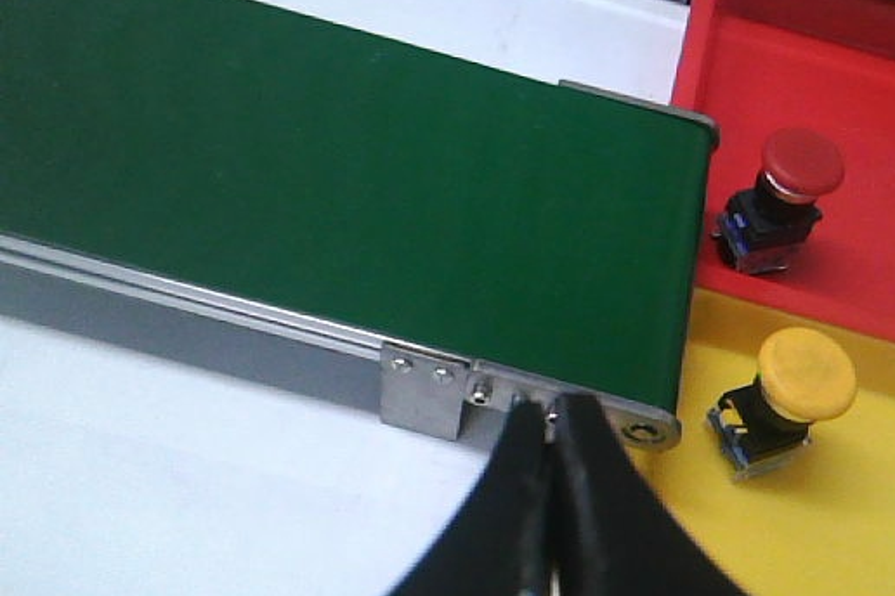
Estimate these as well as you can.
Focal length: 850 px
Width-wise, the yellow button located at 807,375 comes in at 4 centimeters.
